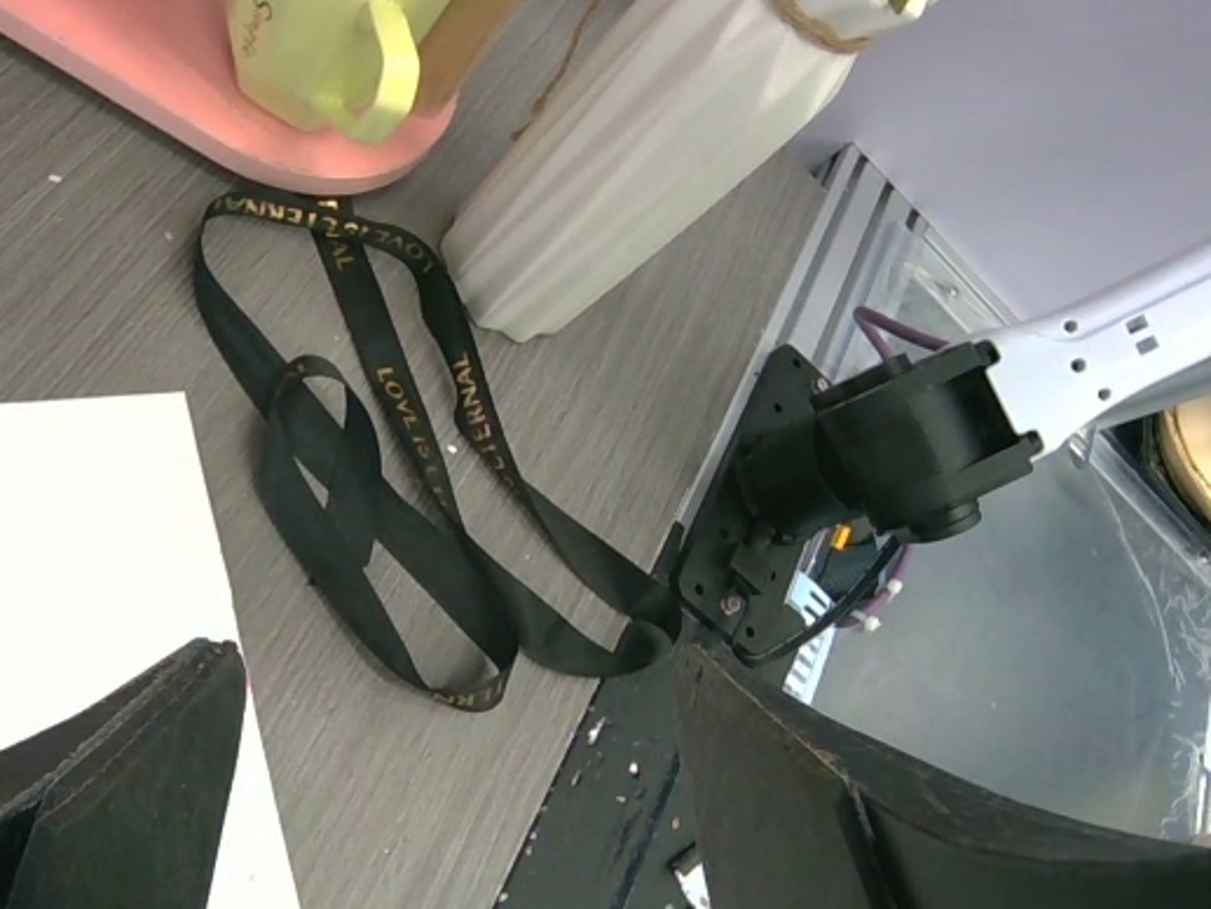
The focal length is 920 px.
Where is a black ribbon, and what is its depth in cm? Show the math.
Location: (364, 514)
Opposite edges: (222, 198), (546, 666)
Size in pixels = sqrt((546 - 222)**2 + (666 - 198)**2) = 569 px
Actual size ~ 26.3 cm
Distance from the camera = focal length * actual size / size in pixels = 920 * 26.3 / 569 = 42.5 cm
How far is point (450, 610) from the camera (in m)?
0.431
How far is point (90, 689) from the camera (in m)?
0.350
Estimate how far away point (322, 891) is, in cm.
37.5
